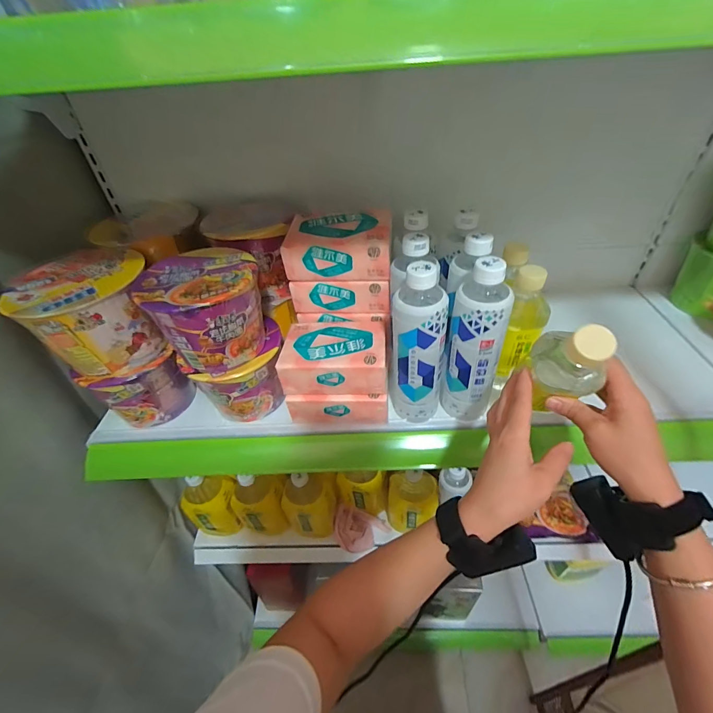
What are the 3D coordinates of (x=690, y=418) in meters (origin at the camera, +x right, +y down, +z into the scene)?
(0.418, 0.078, 0.448)

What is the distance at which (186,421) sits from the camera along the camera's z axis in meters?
0.527

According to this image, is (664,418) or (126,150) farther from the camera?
(126,150)

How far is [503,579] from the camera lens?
45.07 inches

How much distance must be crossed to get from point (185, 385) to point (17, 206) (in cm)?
28.7

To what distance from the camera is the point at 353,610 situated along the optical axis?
1.052ft

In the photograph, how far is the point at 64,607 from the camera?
57.9 cm

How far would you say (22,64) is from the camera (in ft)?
1.213

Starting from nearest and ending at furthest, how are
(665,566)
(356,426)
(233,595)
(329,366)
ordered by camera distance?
(665,566) < (329,366) < (356,426) < (233,595)

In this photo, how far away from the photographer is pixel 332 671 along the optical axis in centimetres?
30.9

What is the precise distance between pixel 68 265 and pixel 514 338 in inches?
22.22

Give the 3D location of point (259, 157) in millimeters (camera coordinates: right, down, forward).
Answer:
(-195, -398, 715)

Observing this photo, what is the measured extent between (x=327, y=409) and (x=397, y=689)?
3.491 ft

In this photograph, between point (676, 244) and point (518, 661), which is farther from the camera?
point (518, 661)

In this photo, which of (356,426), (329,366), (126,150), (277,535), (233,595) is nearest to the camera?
(329,366)

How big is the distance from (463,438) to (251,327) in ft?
1.001

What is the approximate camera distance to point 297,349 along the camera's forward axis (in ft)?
1.470

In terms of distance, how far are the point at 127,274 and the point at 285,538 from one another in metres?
0.596

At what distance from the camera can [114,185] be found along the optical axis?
567mm

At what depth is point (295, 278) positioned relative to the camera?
45.8cm

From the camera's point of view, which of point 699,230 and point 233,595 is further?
point 233,595

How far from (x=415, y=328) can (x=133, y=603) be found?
2.436 feet

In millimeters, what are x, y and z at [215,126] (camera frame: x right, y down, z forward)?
(-255, -418, 649)
